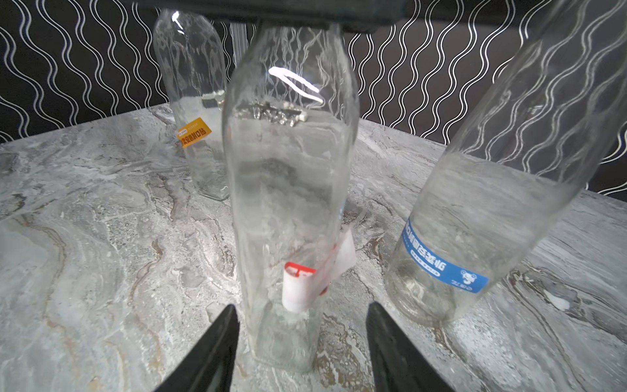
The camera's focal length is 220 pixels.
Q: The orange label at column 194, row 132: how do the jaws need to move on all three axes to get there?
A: left: 0.132 m, then up: 0.031 m, then forward: 0.197 m
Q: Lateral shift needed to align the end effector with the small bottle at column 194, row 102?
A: left: 0.122 m
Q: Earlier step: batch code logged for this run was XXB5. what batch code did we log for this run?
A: The logged batch code was XXB5.
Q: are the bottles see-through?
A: Yes, they're clear.
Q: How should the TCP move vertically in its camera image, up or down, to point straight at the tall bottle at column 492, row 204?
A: up
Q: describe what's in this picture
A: Clear bottles with small labels stand on a marbled surface in front of a black backdrop with white wavy lines, with dark gripper fingers at the bottom edge.
